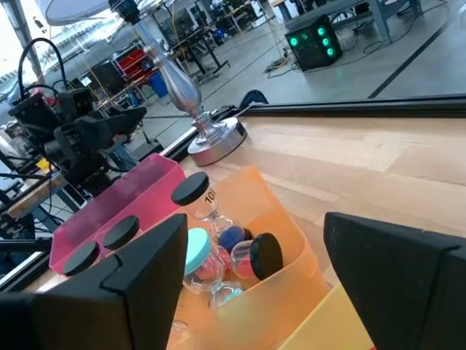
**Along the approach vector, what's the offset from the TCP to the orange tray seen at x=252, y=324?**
8.5 cm

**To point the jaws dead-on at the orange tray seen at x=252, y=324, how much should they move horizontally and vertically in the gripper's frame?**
0.6 cm right; 13.2 cm down

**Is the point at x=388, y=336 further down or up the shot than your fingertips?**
down

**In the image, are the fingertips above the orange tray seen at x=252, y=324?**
yes

